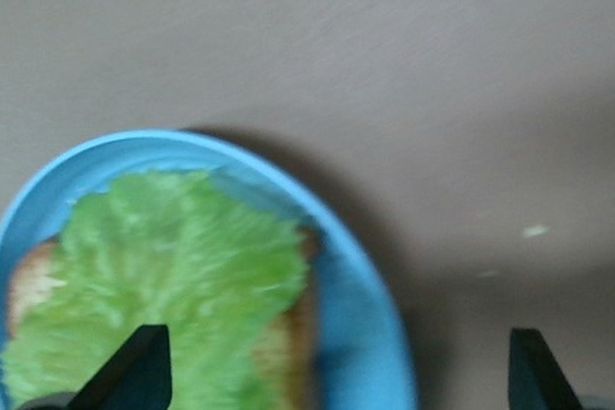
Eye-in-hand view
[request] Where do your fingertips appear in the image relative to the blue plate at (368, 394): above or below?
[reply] In the image, the fingertips are above the blue plate at (368, 394).
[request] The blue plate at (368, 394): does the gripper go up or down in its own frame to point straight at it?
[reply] Move the gripper down.
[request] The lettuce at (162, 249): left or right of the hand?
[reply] Going by the photo, left.
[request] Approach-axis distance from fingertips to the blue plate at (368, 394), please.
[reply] Close to 5.7 centimeters.
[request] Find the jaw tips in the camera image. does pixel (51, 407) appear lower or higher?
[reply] Pixel (51, 407) is lower in the camera image.
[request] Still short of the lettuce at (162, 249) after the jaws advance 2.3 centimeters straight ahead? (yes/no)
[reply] Yes
